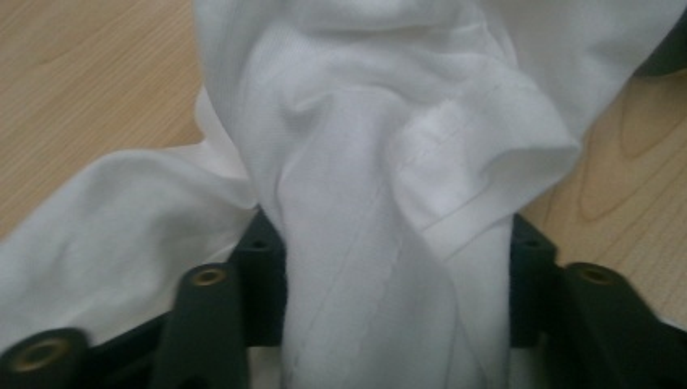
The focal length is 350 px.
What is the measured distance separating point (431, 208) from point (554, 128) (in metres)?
0.04

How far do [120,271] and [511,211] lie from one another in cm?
10.8

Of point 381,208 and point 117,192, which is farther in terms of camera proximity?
point 117,192

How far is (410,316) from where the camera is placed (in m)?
0.07

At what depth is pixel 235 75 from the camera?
0.315 ft

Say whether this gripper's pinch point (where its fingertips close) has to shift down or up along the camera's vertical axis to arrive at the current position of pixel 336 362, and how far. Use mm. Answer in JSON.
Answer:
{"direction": "down", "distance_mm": 23}

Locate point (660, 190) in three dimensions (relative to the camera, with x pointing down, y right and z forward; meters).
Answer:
(-0.001, 0.103, 0.114)

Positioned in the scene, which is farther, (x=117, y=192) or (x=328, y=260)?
(x=117, y=192)

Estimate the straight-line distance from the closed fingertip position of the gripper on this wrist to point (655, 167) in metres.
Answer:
0.10

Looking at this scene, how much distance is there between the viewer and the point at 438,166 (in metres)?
0.09

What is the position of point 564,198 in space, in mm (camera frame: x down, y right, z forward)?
(1, 73, 116)

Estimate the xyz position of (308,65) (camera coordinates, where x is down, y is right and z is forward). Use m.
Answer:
(-0.034, -0.009, 0.093)

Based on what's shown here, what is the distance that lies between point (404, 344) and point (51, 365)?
0.06m

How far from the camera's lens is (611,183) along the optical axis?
0.382 ft

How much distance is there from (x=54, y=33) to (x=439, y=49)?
0.612 ft

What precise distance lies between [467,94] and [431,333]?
0.201ft

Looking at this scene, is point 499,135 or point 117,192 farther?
point 117,192

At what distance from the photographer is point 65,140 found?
148mm

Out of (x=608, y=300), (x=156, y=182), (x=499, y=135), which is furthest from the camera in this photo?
(x=156, y=182)

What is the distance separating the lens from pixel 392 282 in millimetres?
70

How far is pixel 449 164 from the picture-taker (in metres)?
0.09

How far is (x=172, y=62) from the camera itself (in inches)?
6.10

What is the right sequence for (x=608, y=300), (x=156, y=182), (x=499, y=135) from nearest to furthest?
(x=608, y=300), (x=499, y=135), (x=156, y=182)

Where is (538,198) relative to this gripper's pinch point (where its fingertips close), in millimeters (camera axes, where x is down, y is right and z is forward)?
(-6, 56, 4)

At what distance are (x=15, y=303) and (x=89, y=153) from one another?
0.220 feet

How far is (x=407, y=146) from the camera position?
90 millimetres

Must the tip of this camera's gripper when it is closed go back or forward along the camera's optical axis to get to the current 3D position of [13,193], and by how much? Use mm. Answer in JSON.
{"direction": "forward", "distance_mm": 28}
